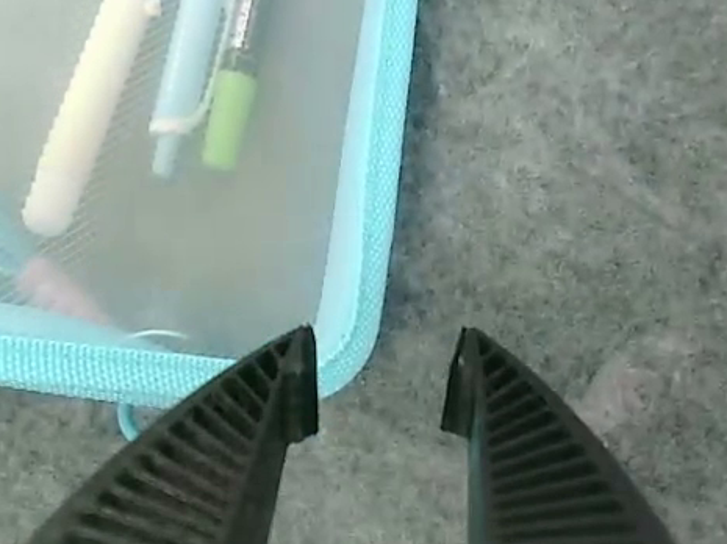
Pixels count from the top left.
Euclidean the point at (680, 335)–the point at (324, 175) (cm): 11.2
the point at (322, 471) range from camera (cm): 19.7
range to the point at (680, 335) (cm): 20.7
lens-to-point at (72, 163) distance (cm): 19.5
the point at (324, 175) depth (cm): 20.1
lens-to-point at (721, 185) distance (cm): 21.1
